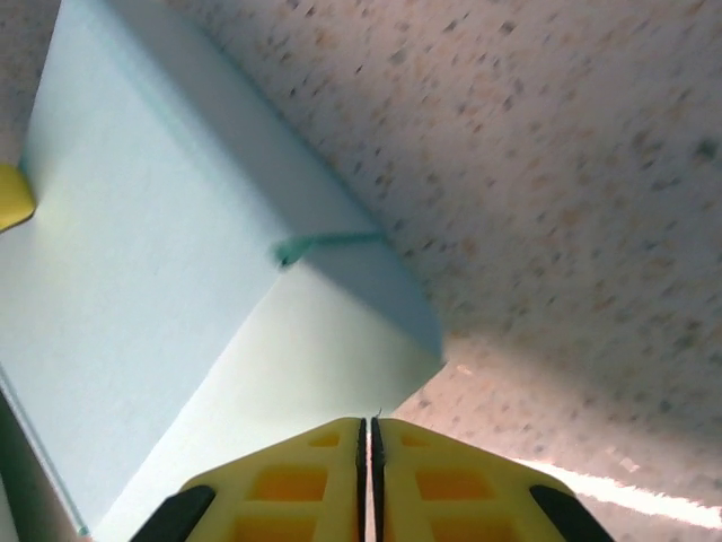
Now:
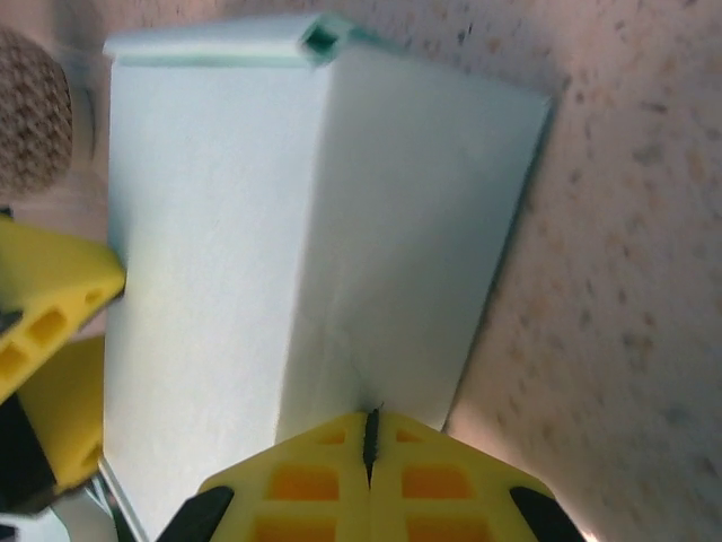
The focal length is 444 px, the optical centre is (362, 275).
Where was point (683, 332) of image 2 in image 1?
[405, 173]
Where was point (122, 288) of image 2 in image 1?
moved
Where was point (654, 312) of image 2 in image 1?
[393, 161]
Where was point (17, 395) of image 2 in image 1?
out of view
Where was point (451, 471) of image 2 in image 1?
on the gripper
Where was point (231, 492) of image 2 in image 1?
on the gripper
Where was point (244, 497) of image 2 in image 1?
on the gripper
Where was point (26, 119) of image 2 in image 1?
out of view
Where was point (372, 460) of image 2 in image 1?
on the gripper
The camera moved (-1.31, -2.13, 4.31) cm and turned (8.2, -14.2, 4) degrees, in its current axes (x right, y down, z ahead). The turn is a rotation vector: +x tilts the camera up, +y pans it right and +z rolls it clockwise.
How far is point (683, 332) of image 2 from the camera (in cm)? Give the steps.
In image 1: (405, 173)
Lens distortion: small
With the camera's turn undone = (405, 173) rotated by (-8.2, 14.2, -4) degrees = (513, 228)
Shift in x = 513 − 683 = -170 px
Pixels from centre = 513 − 362 = 151 px
Depth = (focal length × move right − pixels from centre × move ahead) / shift = (444 × (-1.31) − 151 × 4.31) / (-170) = (-581.64 − 650.81) / (-170) = -1232.45 / (-170) = 7.2 cm
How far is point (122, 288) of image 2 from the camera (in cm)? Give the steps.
In image 1: it moved, so can't triangulate
Estimated depth ≈ 13.4 cm
